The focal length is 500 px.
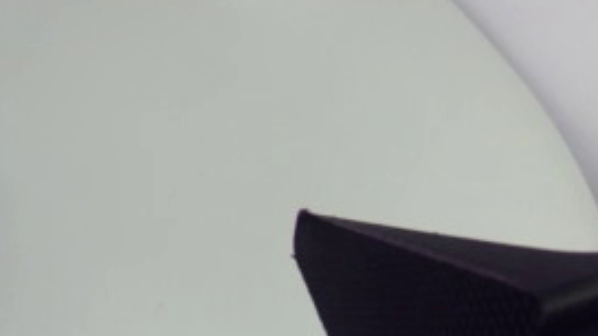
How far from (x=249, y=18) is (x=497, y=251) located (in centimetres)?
36.1

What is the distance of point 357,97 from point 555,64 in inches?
17.26

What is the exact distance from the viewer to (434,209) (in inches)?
16.50

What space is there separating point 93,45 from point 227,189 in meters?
0.13

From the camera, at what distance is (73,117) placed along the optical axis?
26.6 cm

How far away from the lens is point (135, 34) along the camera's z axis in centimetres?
32.2

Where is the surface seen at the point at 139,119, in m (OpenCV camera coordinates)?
(-0.096, -0.029, 0.292)

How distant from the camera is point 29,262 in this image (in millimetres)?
217

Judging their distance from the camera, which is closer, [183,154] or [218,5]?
[183,154]

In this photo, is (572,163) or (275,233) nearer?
(275,233)

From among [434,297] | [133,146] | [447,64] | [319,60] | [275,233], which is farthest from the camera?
[447,64]

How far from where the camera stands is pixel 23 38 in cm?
26.7

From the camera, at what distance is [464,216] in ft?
1.46

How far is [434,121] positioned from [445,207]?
95 mm

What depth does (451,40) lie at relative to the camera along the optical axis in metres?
0.60

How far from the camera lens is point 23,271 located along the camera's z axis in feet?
0.70

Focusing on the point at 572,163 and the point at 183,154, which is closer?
the point at 183,154

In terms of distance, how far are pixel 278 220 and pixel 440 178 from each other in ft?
0.63

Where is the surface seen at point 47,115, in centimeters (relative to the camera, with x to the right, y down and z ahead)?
(-14.1, -2.8, 25.6)

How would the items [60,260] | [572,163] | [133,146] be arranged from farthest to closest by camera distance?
1. [572,163]
2. [133,146]
3. [60,260]

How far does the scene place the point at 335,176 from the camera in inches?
14.46

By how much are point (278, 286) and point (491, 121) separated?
1.239 ft

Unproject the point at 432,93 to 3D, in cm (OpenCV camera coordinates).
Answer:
(14.2, -7.2, 50.9)
